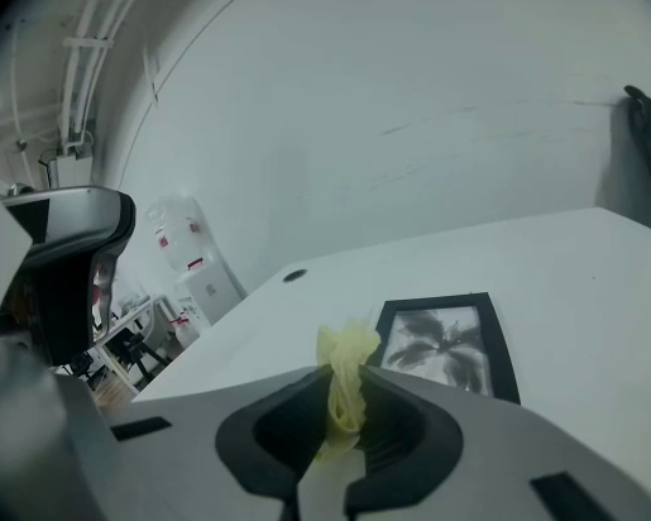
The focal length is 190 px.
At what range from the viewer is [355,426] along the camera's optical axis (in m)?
0.084

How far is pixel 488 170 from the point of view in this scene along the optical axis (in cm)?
45.1

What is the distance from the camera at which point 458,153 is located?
18.80 inches

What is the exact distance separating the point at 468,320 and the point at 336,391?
0.435 feet

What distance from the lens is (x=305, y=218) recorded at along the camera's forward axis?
0.811 meters

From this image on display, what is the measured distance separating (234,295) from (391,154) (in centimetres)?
120.4

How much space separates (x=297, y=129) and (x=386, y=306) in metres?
0.747

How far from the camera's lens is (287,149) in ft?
2.353

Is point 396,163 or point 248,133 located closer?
point 396,163

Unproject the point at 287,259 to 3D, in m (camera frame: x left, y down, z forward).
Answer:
(0.189, -0.004, 0.950)

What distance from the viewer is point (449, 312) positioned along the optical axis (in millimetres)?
157

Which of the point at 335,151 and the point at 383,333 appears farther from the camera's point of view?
the point at 335,151

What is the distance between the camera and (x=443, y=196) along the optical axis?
1.811 feet

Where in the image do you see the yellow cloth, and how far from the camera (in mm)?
[345, 362], 96 mm

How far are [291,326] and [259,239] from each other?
30.96 inches

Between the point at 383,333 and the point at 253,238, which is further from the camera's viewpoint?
the point at 253,238

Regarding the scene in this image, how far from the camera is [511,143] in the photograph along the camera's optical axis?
0.382 meters

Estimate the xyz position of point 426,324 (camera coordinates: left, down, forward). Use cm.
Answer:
(-9.4, 6.0, 15.8)
